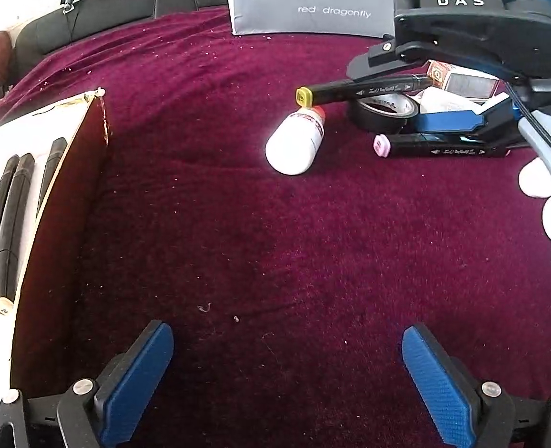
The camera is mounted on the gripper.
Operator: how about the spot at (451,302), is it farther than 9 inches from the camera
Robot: No
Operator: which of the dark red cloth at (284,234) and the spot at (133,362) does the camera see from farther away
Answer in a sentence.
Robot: Seen from the camera, of the dark red cloth at (284,234) and the spot at (133,362) the further one is the dark red cloth at (284,234).
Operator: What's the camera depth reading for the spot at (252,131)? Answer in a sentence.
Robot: The distance from the camera to the spot at (252,131) comes out to 7.7 inches.
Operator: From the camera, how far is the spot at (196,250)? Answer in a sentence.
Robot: The distance from the camera to the spot at (196,250) comes out to 5.4 inches.
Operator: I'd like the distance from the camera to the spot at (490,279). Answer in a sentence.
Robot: The z-distance from the camera to the spot at (490,279) is 5.0 inches.
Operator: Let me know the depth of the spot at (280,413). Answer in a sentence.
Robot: The distance from the camera to the spot at (280,413) comes out to 3.7 inches.
